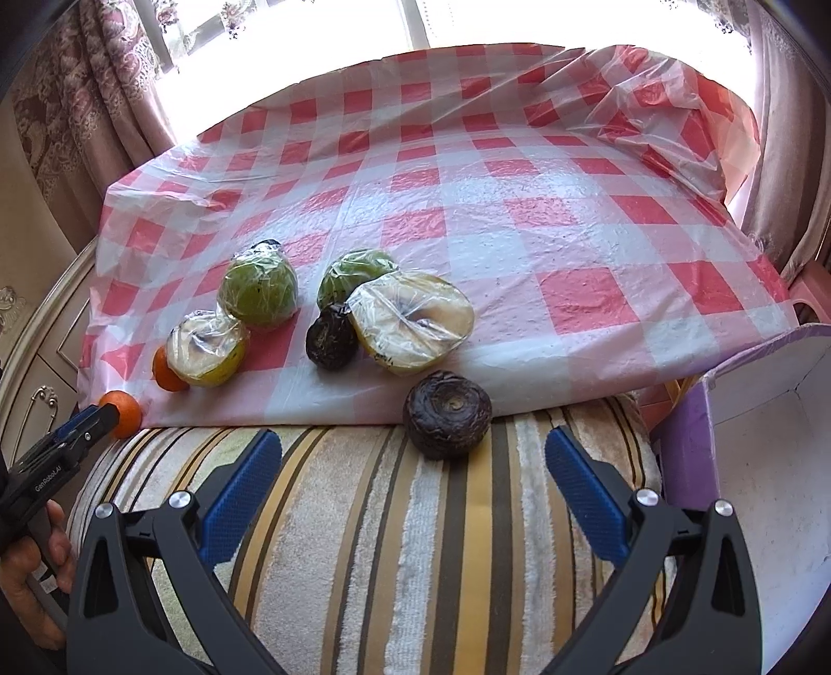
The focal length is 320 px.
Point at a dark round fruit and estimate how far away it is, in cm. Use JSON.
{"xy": [448, 413], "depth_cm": 13.9}
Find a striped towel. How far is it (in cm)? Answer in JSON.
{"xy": [379, 558], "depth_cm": 9.6}
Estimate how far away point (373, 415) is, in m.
0.164
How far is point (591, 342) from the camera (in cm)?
15.8
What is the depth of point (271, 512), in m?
0.113
